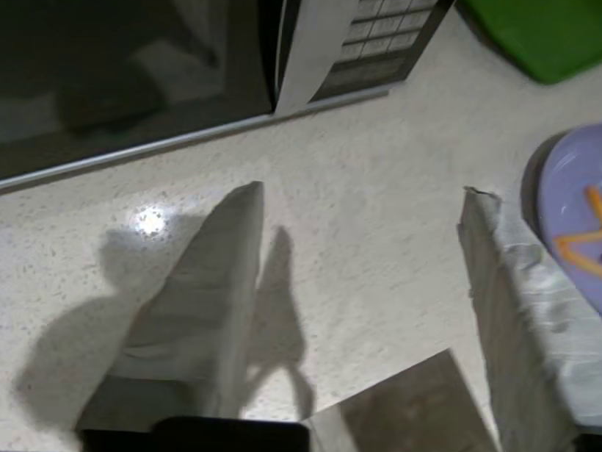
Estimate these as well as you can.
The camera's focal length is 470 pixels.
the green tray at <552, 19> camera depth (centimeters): 48
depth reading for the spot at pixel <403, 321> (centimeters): 36
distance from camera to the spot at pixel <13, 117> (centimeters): 26
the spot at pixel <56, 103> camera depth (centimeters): 26
